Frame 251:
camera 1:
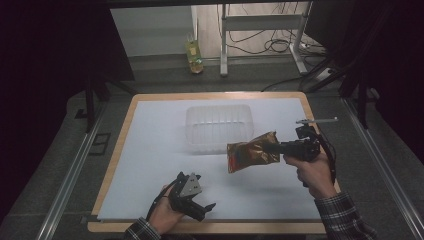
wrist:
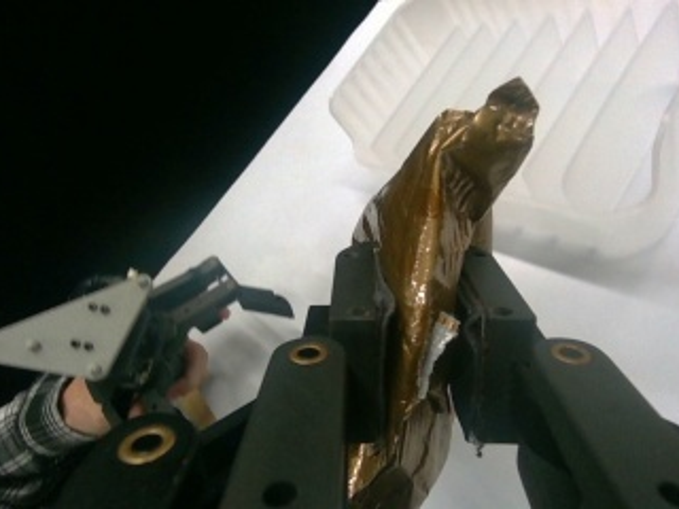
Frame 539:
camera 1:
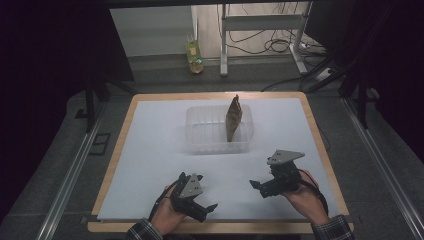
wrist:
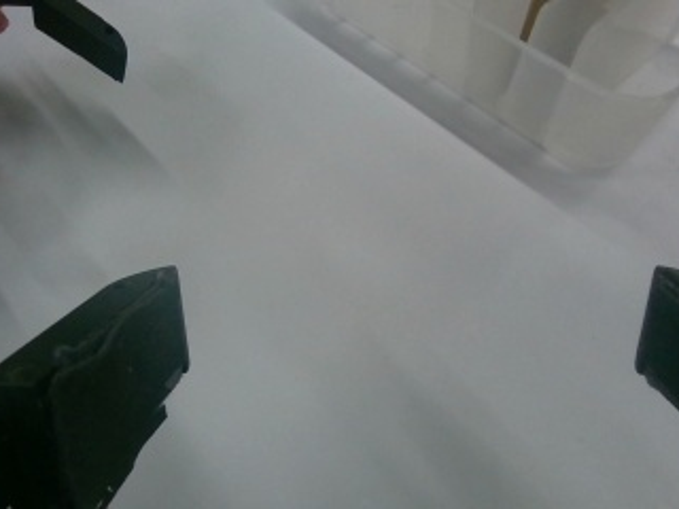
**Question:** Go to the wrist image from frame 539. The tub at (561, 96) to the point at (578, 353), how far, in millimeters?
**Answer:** 105 millimeters

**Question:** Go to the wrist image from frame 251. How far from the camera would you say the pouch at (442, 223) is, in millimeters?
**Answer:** 83 millimeters

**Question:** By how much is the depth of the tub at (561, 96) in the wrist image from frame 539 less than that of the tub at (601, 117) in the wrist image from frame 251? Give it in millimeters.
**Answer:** 107 millimeters

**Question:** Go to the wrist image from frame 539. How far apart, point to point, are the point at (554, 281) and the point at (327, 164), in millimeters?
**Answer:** 117 millimeters

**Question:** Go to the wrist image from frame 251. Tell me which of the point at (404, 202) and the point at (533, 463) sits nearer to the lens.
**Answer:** The point at (533, 463)

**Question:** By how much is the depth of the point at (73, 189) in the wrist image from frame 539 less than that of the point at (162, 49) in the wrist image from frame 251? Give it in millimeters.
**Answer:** 475 millimeters

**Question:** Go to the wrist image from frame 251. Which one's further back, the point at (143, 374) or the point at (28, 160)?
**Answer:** The point at (28, 160)

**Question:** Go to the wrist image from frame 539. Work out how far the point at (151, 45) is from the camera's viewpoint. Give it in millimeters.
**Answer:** 281 millimeters

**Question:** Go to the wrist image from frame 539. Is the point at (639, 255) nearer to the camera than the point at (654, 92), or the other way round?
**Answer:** The point at (639, 255)

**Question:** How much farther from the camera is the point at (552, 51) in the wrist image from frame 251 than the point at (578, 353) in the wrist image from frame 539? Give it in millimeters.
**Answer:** 143 millimeters

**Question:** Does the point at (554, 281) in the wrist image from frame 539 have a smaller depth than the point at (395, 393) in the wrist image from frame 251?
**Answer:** No

